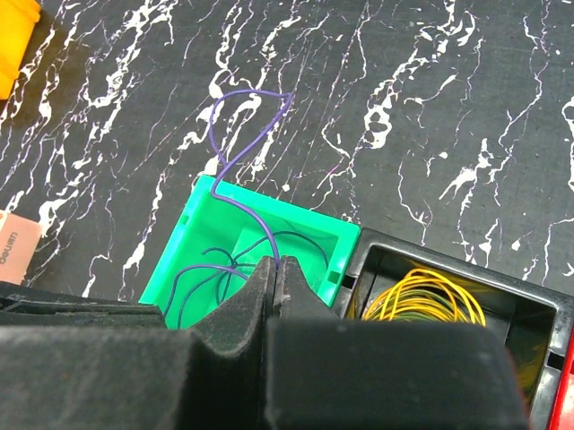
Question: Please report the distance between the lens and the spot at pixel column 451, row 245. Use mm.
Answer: 294

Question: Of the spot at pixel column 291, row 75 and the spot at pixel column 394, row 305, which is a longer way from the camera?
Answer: spot at pixel column 291, row 75

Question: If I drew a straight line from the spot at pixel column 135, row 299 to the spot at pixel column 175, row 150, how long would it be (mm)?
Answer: 149

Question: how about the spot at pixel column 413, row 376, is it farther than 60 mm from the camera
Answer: No

